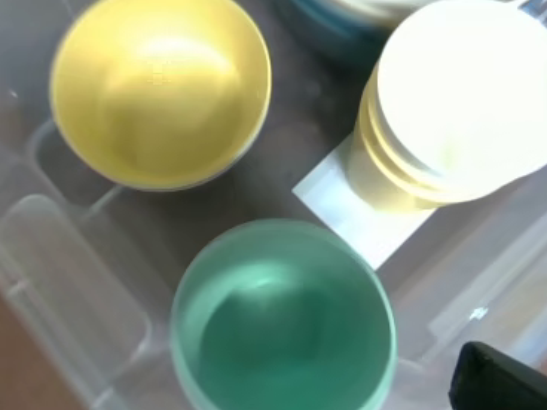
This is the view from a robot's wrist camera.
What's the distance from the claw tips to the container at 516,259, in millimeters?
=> Approximately 270 mm
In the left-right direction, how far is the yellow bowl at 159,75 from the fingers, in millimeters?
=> Left by 33 mm
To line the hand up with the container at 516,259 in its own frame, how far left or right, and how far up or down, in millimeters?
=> Right by 186 mm, down by 88 mm
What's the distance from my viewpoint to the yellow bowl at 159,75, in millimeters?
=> Approximately 306 mm
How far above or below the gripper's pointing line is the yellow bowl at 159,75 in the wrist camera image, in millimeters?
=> Up by 9 mm
